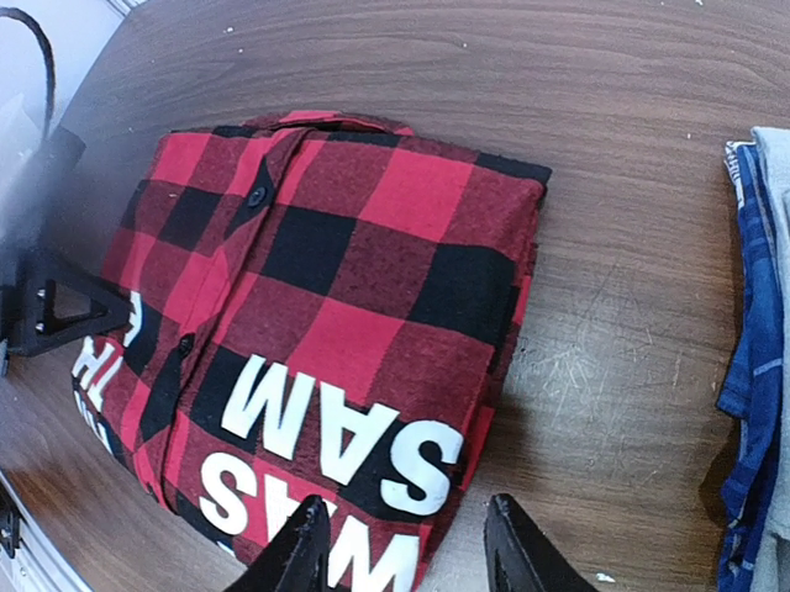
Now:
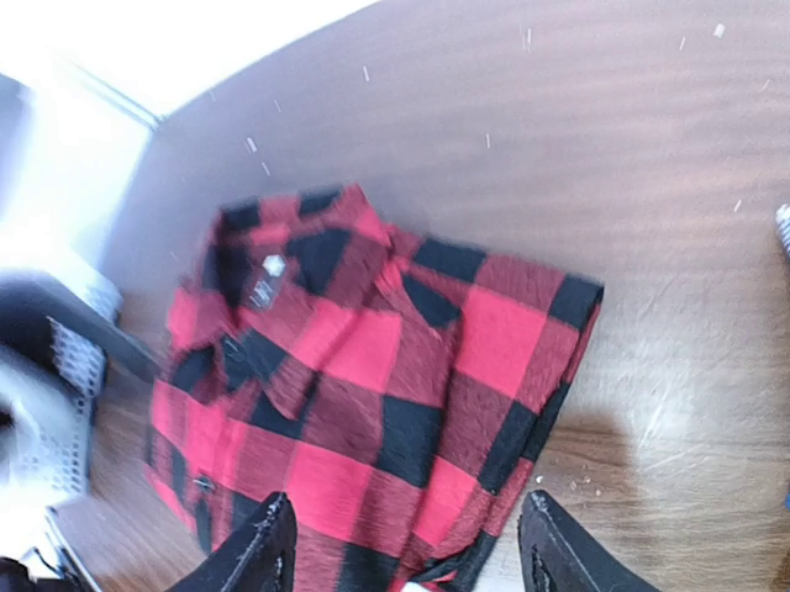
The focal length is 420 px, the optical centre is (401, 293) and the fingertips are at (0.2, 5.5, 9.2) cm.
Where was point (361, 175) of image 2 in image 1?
[335, 63]
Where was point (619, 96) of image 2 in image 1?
[594, 29]
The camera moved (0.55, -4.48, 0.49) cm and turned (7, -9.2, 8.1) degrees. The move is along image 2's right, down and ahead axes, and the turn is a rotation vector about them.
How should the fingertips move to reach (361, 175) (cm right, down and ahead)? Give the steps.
In image 1: (335, 63)
Lens distortion: too large to triangulate
Depth ~ 28.8 cm
Right of the camera ~ -2.8 cm
Down from the camera ~ -8.3 cm
Offset = (right, down, depth) - fingertips = (-2.8, -8.3, 28.8) - (0.2, 5.5, 9.2) = (-3.0, -13.8, 19.6) cm
Between the fingers? no
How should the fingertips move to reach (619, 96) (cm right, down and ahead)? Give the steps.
In image 1: (594, 29)
Lens distortion: too large to triangulate
Depth ~ 20.5 cm
Right of the camera ~ 12.8 cm
Down from the camera ~ -11.6 cm
Offset = (right, down, depth) - fingertips = (12.8, -11.6, 20.5) - (0.2, 5.5, 9.2) = (12.6, -17.1, 11.3) cm
Between the fingers? no
